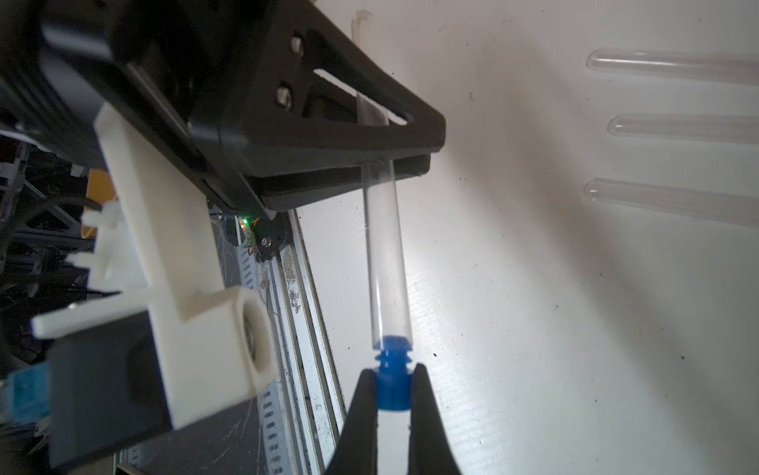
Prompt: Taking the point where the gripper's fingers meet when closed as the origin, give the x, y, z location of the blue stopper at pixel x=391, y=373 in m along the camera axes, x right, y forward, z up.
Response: (0.001, -0.007, 0.007)

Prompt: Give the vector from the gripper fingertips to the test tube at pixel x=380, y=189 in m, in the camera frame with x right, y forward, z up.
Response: (-0.002, 0.014, 0.067)

